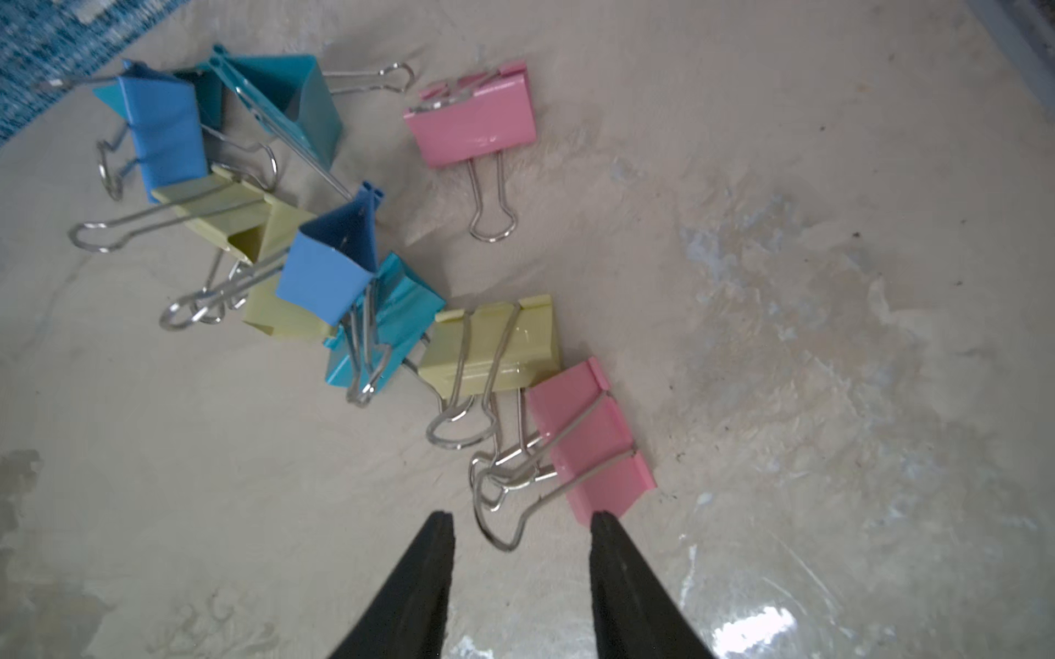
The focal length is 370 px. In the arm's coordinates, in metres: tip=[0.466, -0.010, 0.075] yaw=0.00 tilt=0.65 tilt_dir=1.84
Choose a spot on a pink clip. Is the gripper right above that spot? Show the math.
Pink clip: at (588, 440)
Where the gripper would land: (552, 481)
Error right in the image ≈ 0.015 m
Error up in the image ≈ 0.018 m
Image right, in the arm's axes = (cos(yaw), sin(yaw)) = (cos(0.00), sin(0.00)) = (1.000, 0.000)
Image up, in the arm's axes = (-sin(yaw), cos(yaw)) = (0.000, 1.000)
Move = error right * image right + error up * image up = 0.015 * (1.000, 0.000) + 0.018 * (0.000, 1.000) = (0.015, 0.018) m
Target = tip + move = (0.466, -0.010) + (0.015, 0.018) = (0.481, 0.008) m
Length of the move = sqrt(0.015^2 + 0.018^2) = 0.023 m
Lined up (within 0.02 m)? 0.023 >= 0.02, so no
